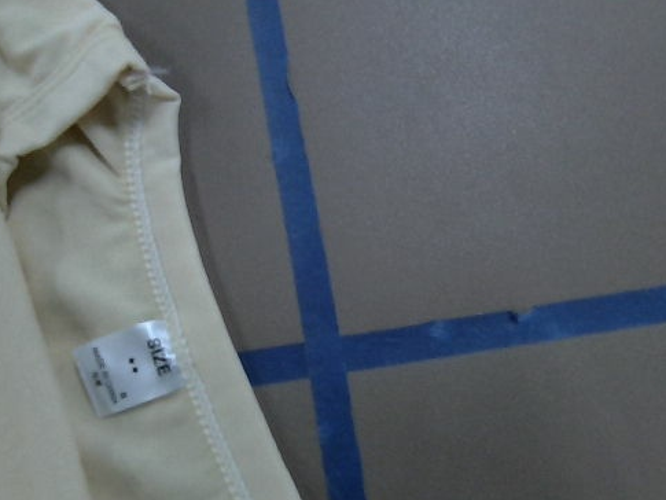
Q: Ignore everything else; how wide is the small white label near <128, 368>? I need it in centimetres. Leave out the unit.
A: 2.5
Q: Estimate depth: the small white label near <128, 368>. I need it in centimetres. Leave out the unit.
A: 17.1
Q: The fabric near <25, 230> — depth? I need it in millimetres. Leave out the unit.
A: 183
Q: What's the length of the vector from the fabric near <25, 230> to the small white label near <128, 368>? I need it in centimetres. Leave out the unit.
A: 5.2
